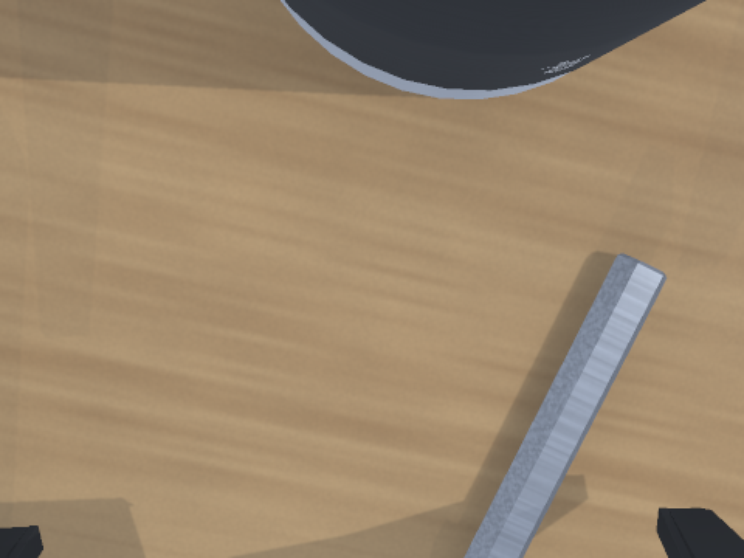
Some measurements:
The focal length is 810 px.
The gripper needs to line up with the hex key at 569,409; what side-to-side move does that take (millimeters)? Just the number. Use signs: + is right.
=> 34
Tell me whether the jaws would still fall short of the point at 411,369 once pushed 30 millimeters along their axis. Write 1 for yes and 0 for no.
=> 0
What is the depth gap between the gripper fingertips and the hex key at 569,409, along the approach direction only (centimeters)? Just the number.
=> 1
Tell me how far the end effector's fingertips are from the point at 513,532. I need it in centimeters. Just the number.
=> 3
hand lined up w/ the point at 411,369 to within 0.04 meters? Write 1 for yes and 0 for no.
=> 1
